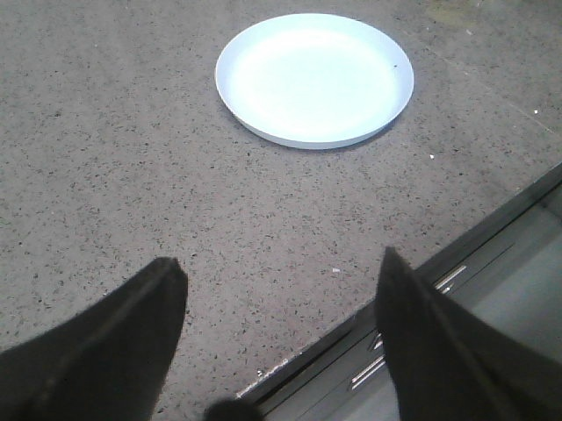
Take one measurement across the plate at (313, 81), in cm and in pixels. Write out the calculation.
Real span ≈ 18.2 cm
Opposite edges: (215, 81), (413, 81)
Apparent span = 413 - 215 = 198 px
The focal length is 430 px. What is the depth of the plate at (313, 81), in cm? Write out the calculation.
Distance = focal length · real span / apparent span = 430 · 18.2 / 198 = 39.5 cm
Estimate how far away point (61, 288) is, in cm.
29.7
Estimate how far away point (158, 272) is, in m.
0.103
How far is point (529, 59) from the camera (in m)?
0.445
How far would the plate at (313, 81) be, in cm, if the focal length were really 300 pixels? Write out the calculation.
Distance = focal length · real span / apparent span = 300 · 18.2 / 198 = 27.6 cm
